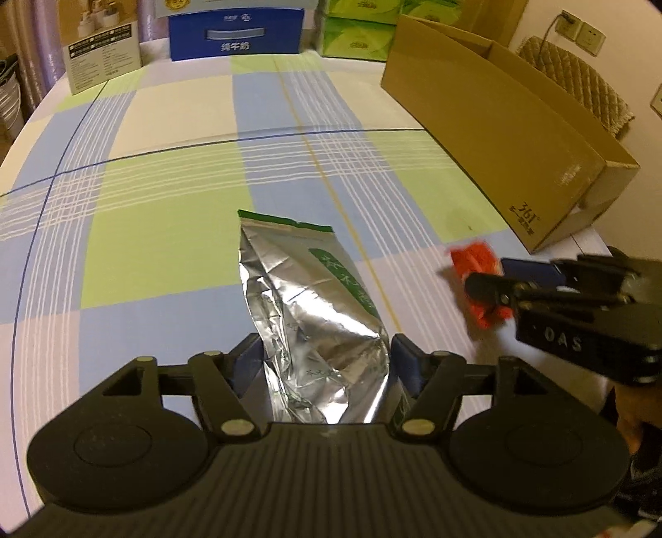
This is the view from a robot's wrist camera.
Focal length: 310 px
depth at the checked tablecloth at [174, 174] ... 9.9 inches
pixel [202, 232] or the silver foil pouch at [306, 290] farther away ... pixel [202, 232]
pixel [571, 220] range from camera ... 9.4 inches
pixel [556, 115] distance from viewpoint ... 7.6 inches
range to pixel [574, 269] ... 6.3 inches
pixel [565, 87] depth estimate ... 22.5 inches
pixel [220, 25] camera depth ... 14.5 inches
